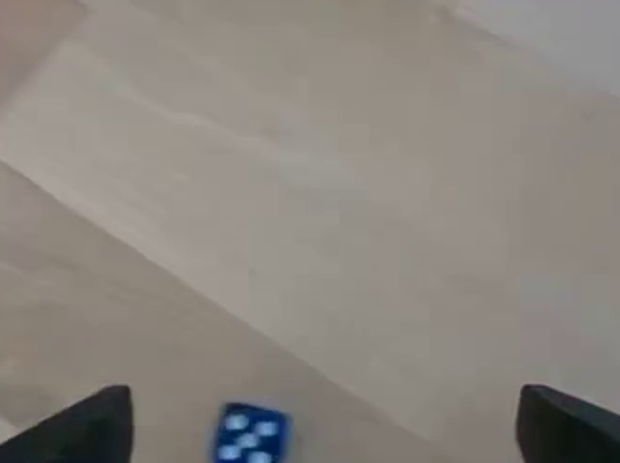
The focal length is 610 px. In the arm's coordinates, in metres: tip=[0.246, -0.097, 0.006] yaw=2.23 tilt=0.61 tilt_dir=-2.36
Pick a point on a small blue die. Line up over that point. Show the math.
Small blue die: at (251, 441)
Going straight down, the gripper lands at: (333, 424)
Error right in the image ≈ -0.017 m
Error up in the image ≈ -0.004 m
Image right, in the arm's axes = (cos(yaw), sin(yaw)) = (cos(2.23), sin(2.23)) = (-0.612, 0.790)
Image up, in the arm's axes = (-sin(yaw), cos(yaw)) = (-0.790, -0.612)
Move = error right × image right + error up × image up = -0.017 × (-0.612, 0.790) + (-0.004) × (-0.790, -0.612) = (0.014, -0.011) m
Target = tip + move = (0.246, -0.097) + (0.014, -0.011) = (0.260, -0.108) m
Length of the move = √(0.014² + (-0.011)²) = 0.018 m
Lined up already (within 0.02 m)? 0.018 < 0.02, so yes
